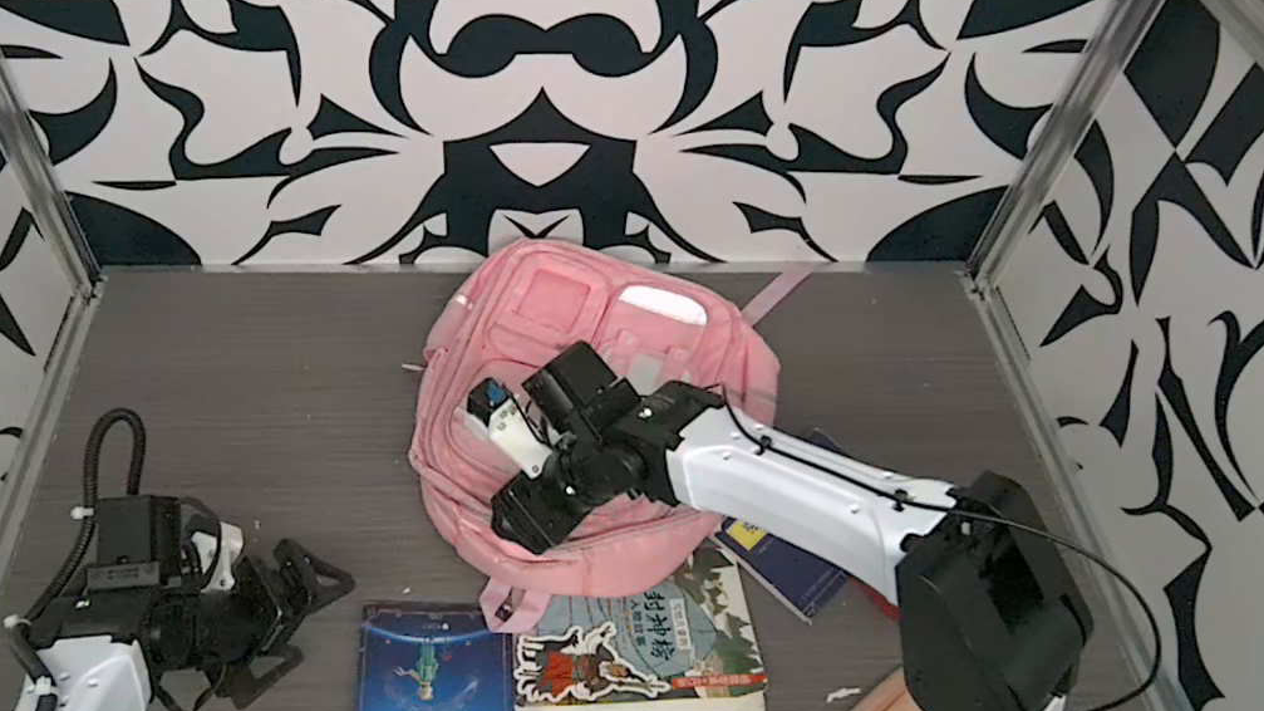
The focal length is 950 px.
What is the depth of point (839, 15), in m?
1.03
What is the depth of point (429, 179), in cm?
118.5
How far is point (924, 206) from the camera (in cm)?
122.7
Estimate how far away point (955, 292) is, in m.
1.25
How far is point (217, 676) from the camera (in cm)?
76.6
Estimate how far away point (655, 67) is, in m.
1.07
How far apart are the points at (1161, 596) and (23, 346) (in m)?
1.29
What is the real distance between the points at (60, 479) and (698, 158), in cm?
83.4
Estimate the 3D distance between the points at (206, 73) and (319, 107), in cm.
12.9
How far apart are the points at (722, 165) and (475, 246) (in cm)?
33.3
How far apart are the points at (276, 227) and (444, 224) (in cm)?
21.9
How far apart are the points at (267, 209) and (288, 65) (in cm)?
20.5
